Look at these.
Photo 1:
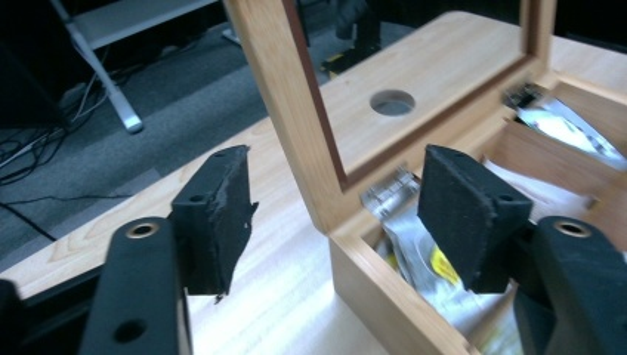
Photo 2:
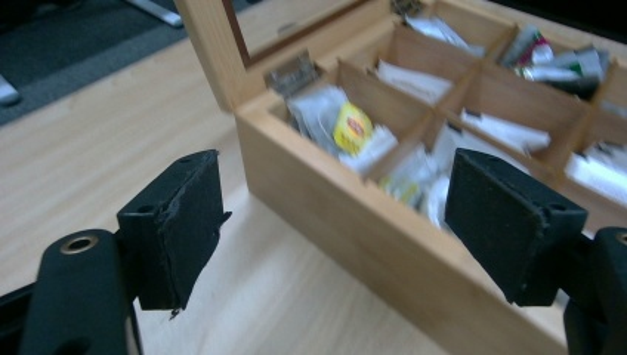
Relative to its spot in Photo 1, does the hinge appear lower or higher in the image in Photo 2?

higher

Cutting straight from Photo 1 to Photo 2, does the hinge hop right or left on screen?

left

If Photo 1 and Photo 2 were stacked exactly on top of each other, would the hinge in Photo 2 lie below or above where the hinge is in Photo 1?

above

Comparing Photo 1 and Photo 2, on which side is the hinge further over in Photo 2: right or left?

left

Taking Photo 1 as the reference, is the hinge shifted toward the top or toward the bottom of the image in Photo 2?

toward the top

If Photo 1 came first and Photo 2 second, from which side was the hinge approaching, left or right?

right

